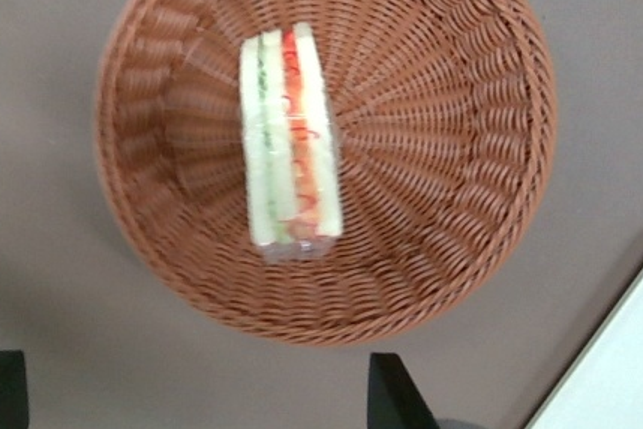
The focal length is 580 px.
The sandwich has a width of 2.1 inches.
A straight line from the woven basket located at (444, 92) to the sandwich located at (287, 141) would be 5.3 inches long.
